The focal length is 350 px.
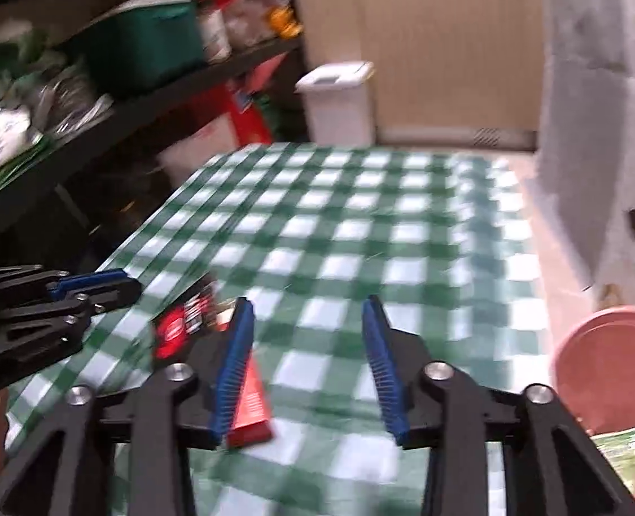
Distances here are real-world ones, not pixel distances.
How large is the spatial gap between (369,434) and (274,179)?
38.1cm

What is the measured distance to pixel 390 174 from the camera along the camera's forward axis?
456 millimetres

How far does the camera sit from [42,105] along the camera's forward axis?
32.2 cm

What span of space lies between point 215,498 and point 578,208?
87.3 centimetres

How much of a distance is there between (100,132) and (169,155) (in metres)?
0.225

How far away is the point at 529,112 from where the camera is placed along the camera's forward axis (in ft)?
3.221

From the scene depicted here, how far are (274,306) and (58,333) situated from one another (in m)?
0.196

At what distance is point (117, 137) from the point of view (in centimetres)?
40.1

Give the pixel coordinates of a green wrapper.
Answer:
(623,454)

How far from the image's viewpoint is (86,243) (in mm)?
525

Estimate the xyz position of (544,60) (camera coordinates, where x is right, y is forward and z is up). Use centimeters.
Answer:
(77.4, 83.2, 63.1)

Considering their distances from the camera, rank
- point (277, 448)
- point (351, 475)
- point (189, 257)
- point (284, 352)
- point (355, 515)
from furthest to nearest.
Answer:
point (189, 257)
point (284, 352)
point (277, 448)
point (351, 475)
point (355, 515)

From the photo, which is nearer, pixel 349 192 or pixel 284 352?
pixel 284 352

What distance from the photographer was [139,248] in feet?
1.323

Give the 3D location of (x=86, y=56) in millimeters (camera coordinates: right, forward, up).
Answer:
(-405, 427, 340)

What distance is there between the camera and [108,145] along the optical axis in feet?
1.275

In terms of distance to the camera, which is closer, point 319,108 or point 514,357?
point 514,357

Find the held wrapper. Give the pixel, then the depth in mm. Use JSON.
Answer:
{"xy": [185, 324], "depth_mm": 259}

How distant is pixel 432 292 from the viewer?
0.937 feet

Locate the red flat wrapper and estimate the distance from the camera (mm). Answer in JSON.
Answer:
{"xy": [250, 403], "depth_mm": 204}
